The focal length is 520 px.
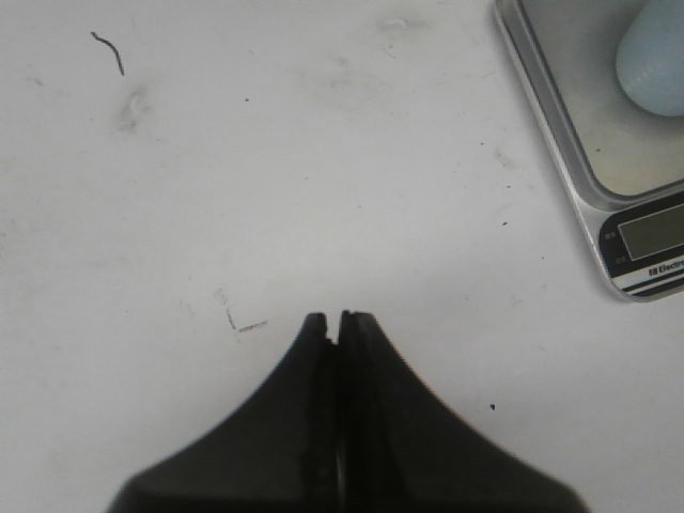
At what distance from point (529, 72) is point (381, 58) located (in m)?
0.090

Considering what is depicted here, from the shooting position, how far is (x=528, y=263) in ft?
1.009

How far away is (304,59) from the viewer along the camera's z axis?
0.331m

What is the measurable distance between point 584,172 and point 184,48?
9.80 inches

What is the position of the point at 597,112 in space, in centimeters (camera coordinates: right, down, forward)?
(13.8, -6.5, 28.5)

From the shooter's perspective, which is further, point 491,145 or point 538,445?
point 491,145

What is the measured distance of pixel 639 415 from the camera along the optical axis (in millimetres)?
293

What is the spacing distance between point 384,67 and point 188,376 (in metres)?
0.219

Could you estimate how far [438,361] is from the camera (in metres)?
0.298

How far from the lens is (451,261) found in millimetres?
308

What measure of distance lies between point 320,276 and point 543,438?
0.153 meters

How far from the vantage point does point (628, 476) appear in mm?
288

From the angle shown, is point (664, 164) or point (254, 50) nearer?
point (664, 164)

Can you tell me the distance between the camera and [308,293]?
1.002 ft

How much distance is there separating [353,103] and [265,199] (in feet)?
0.266

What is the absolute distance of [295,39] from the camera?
0.334 metres

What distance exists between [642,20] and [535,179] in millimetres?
99

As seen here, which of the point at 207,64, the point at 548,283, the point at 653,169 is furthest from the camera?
the point at 207,64

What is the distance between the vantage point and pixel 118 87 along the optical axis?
32.9cm

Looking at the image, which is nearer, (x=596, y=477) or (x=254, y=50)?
(x=596, y=477)

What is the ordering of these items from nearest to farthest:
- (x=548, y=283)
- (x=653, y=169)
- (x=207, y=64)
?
1. (x=653, y=169)
2. (x=548, y=283)
3. (x=207, y=64)

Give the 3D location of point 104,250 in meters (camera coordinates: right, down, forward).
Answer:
(-0.140, 0.010, 0.310)

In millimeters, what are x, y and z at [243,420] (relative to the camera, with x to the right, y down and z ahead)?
(-14, 27, 75)
